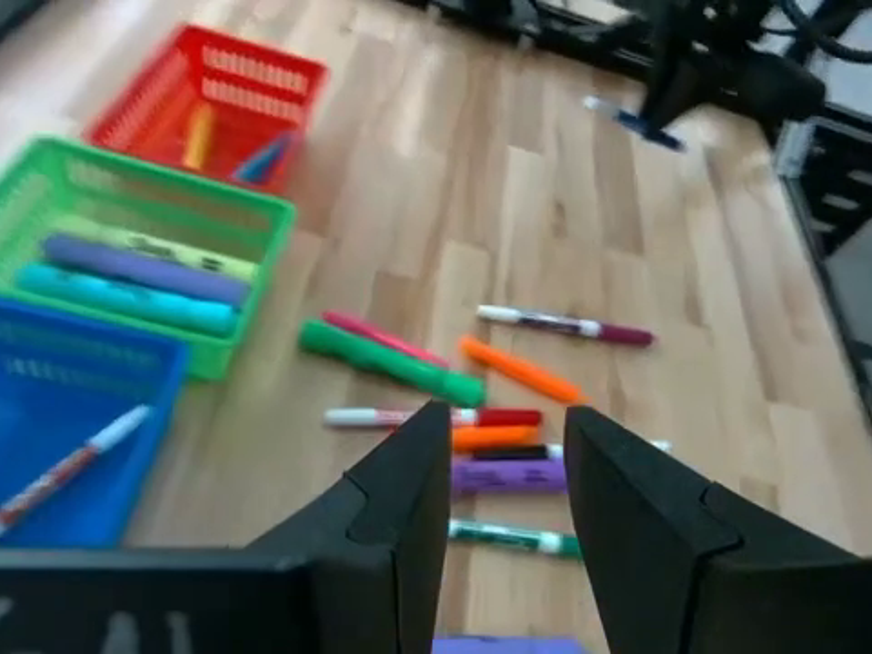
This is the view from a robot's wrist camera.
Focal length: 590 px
### For the blue basket at (11, 375) to come early in a sideways sweep across the picture, which side should the sweep start on, right or left?
A. left
B. right
A

### Moving sideways, through which edge could the purple marker at (84, 255) leave the frame only after the longer trip: right or left?
A. right
B. left
A

